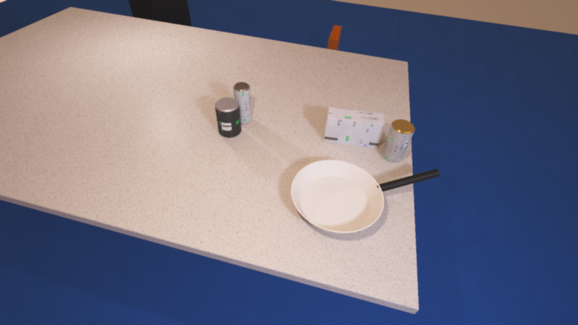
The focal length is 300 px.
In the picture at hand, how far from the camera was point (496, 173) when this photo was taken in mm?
2248

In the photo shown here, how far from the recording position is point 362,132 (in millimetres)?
942

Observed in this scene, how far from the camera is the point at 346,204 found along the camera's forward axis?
809 millimetres

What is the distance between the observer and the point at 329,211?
0.791m

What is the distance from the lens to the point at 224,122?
929 mm

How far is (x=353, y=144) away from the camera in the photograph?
0.980 metres

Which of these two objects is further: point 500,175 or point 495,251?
point 500,175

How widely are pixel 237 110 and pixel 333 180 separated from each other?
35.9cm

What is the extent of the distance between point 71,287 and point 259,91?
1.372m

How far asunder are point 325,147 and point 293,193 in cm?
24.8

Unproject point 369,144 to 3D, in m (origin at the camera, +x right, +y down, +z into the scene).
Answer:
(0.260, -0.059, 0.970)

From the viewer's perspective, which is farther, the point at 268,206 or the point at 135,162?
the point at 135,162

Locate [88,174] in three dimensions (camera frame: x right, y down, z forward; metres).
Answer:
(-0.557, 0.033, 0.841)

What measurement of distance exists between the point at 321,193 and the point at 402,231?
22.8cm

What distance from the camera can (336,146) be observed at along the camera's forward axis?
3.208 feet

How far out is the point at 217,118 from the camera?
935 mm

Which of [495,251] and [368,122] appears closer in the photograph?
[368,122]
